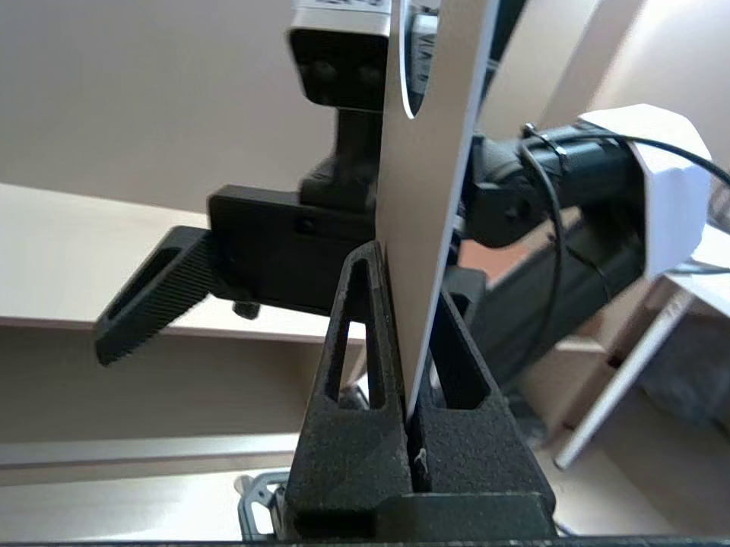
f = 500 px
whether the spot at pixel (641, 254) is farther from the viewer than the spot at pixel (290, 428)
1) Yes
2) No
2

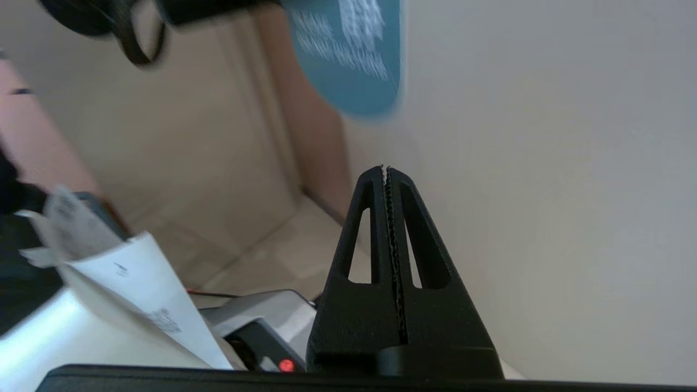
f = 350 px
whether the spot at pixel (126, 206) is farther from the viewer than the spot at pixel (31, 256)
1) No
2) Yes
2

